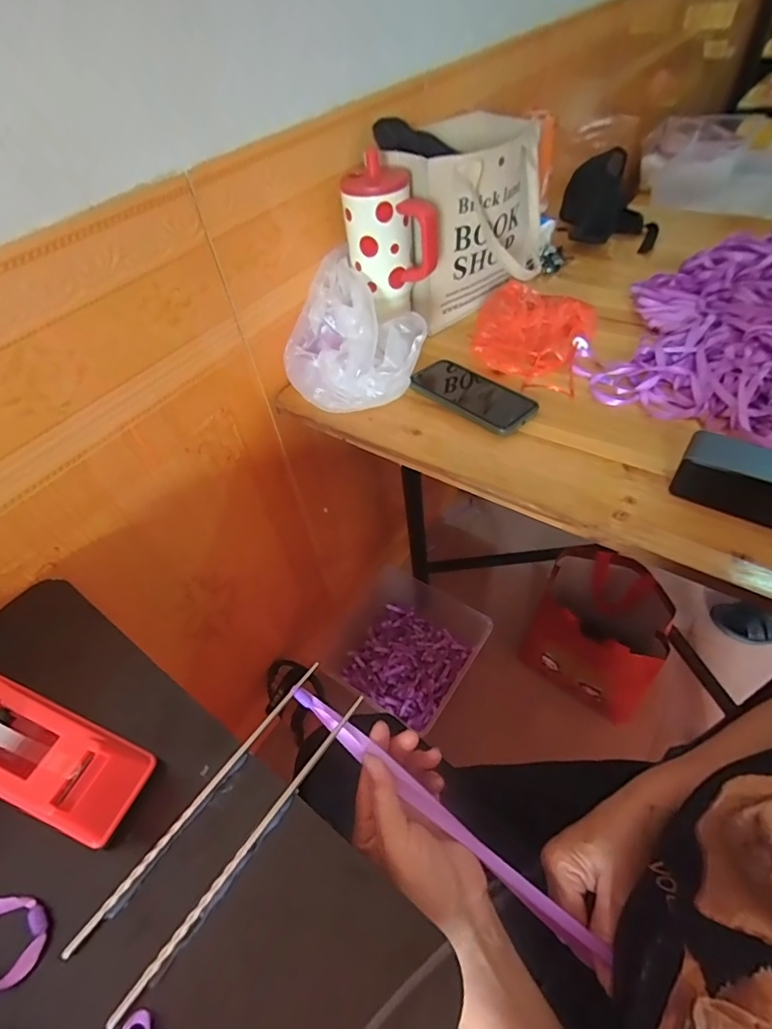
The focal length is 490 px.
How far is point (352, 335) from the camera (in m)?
0.589
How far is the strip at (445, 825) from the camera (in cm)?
36.5
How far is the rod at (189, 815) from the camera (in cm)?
34.5
